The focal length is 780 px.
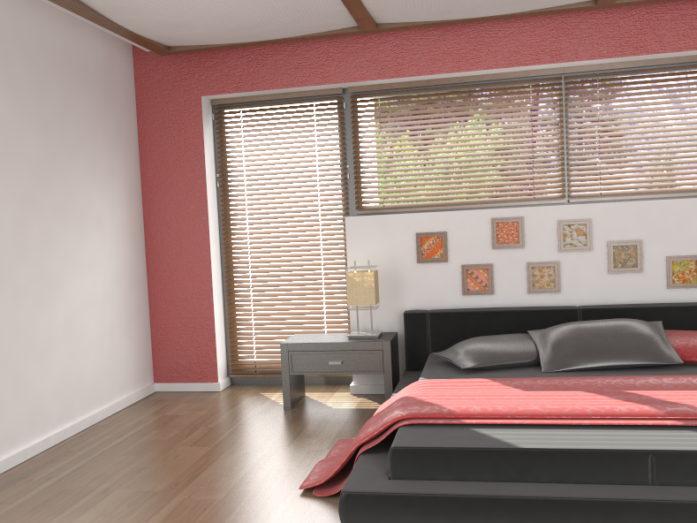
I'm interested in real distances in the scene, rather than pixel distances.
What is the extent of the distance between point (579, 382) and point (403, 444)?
121 cm

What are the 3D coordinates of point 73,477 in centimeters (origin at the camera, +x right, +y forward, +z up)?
(-133, 371, -104)

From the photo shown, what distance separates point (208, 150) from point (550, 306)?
8.48ft

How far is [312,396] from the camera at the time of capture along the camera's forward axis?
17.4ft

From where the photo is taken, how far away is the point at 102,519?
10.3 ft

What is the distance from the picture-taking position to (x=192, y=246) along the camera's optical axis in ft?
18.2

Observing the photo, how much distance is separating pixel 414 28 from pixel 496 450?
3034 mm

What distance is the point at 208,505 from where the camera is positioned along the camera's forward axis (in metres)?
3.26

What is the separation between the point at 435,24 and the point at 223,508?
3.21m

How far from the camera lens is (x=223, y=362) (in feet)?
18.8

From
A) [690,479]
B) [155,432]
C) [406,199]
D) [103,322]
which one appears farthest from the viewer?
[406,199]

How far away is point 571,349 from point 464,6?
1975 millimetres

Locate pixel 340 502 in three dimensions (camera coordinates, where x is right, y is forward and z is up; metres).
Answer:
(-0.03, 2.83, -0.87)

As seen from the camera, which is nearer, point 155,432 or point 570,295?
point 155,432

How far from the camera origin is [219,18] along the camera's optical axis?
4.31 m

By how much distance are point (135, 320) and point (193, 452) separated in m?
1.64

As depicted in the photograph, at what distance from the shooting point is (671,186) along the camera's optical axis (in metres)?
5.22

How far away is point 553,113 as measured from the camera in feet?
17.5

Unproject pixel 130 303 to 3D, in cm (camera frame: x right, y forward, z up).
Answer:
(-151, 535, -29)

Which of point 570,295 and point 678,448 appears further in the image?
point 570,295

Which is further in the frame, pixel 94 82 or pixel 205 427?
pixel 94 82

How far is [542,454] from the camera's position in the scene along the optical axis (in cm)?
285

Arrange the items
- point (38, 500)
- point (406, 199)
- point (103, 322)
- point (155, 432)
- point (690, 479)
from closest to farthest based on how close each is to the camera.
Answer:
point (690, 479), point (38, 500), point (155, 432), point (103, 322), point (406, 199)
